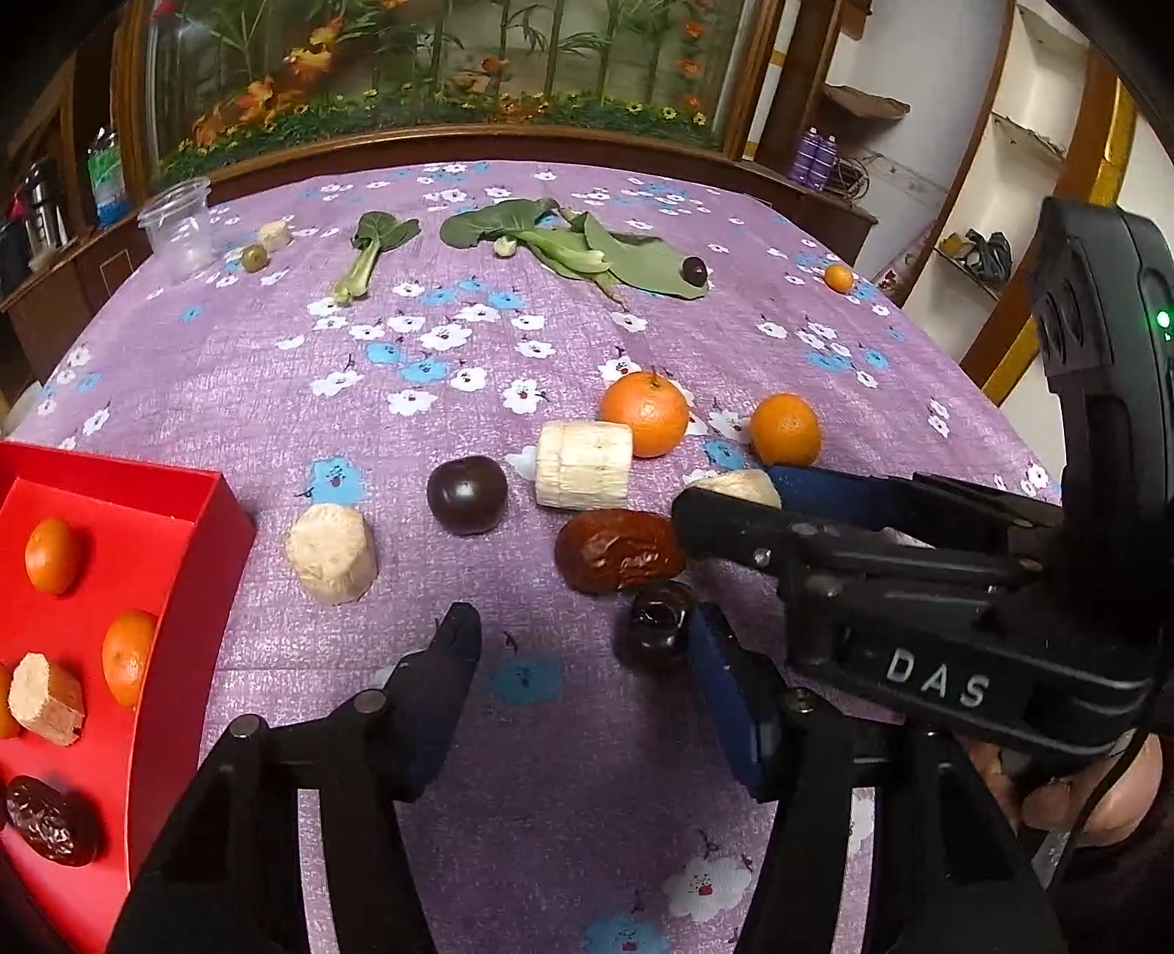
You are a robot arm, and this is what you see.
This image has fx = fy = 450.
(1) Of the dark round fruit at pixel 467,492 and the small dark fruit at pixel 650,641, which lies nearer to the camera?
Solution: The small dark fruit.
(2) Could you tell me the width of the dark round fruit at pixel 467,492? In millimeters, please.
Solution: 27 millimeters.
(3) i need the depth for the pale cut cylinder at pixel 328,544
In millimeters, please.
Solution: 125 millimeters.
